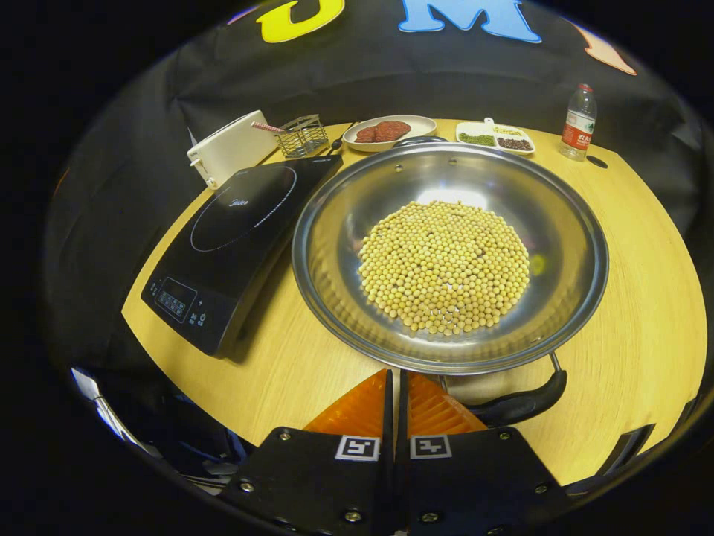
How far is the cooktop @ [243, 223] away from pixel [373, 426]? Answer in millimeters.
~306 mm
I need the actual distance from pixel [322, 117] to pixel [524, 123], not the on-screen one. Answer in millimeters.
Close to 598 mm.
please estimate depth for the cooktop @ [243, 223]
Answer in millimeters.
296 mm, roughly.
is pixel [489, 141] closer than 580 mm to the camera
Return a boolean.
true
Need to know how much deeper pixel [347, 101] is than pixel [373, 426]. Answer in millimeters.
Depth difference is 464 mm.
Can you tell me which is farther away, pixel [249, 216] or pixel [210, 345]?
Pixel [249, 216] is the more distant one.
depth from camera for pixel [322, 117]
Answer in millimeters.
Maybe 616 mm.
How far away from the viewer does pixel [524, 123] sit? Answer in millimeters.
The camera is 394 mm from pixel [524, 123].
